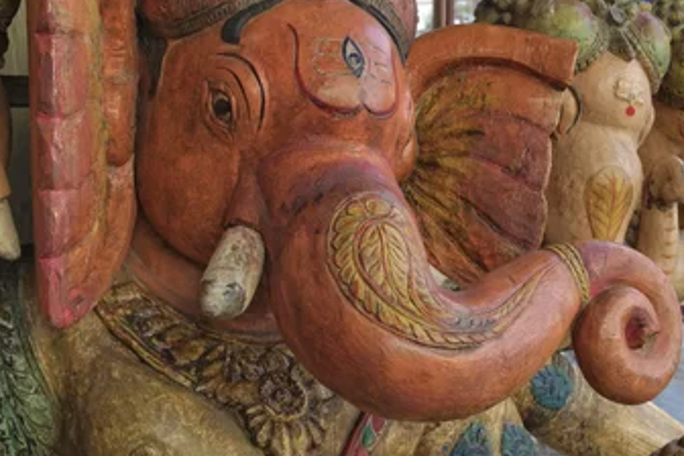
Could you estimate how far the carved necklace located at x=224, y=373 is from the camera, in centimeters? No need to be exact. Number only.
145
Distance between the carved necklace located at x=224, y=373 and the elephant head carving located at x=302, y=125 please
I need it in centimeters. No need to be exact. Number only.
23
